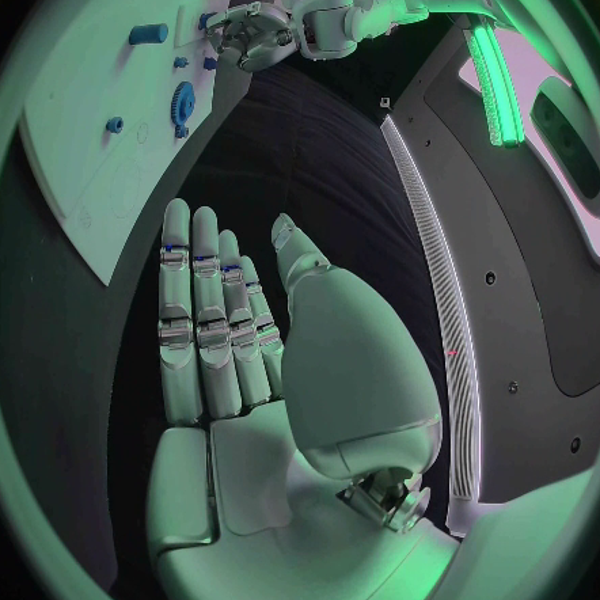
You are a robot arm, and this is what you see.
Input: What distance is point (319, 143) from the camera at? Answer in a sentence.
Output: Point (319, 143) has a depth from the camera of 1232 mm.
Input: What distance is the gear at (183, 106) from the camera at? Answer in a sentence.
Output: The gear at (183, 106) has a depth from the camera of 197 mm.
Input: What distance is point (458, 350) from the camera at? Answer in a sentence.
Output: Point (458, 350) has a depth from the camera of 1017 mm.
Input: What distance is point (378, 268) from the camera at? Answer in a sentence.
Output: Point (378, 268) has a depth from the camera of 1050 mm.
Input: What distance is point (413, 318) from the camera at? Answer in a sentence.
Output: Point (413, 318) has a depth from the camera of 1072 mm.
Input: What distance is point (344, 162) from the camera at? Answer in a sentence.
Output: Point (344, 162) has a depth from the camera of 1295 mm.
